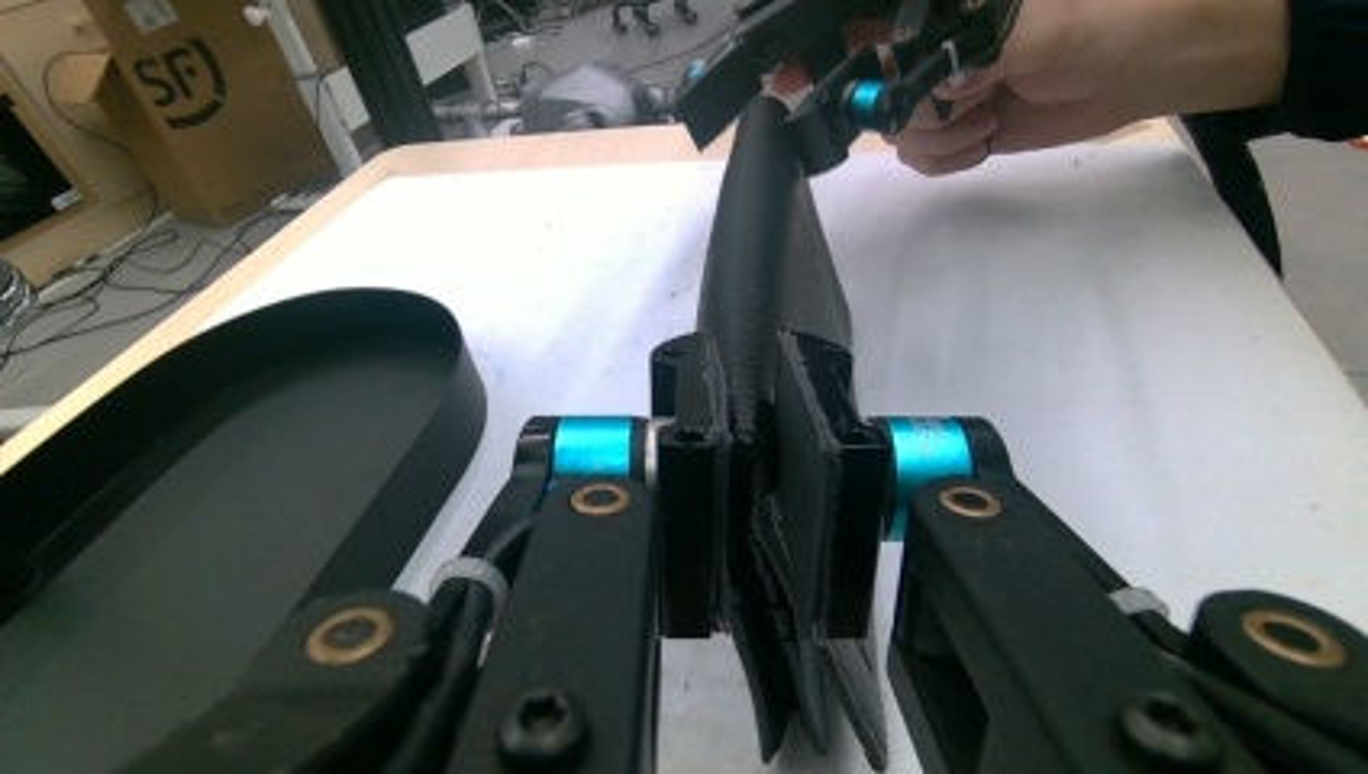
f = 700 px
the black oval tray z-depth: 0.28 metres
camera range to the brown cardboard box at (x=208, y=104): 2.03 metres
